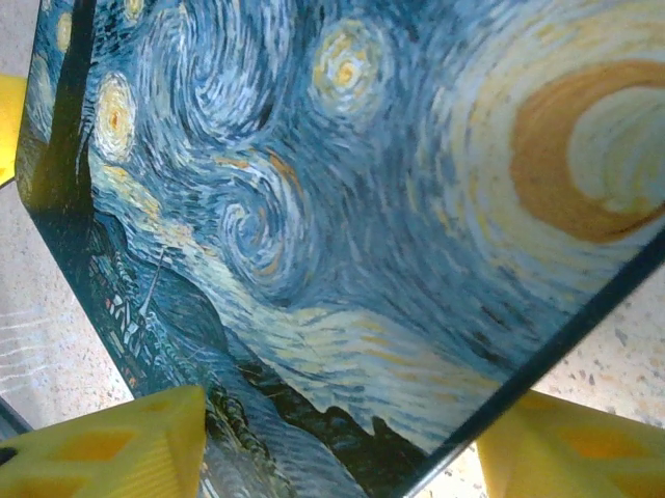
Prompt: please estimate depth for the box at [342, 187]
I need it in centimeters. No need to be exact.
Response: 7

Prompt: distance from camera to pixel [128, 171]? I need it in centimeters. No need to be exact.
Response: 11

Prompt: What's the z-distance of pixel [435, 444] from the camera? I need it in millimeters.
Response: 61

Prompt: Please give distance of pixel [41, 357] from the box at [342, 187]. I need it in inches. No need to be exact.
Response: 16

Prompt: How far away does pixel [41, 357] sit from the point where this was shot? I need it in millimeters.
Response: 362

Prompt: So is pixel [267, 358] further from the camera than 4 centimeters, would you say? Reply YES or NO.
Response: YES.

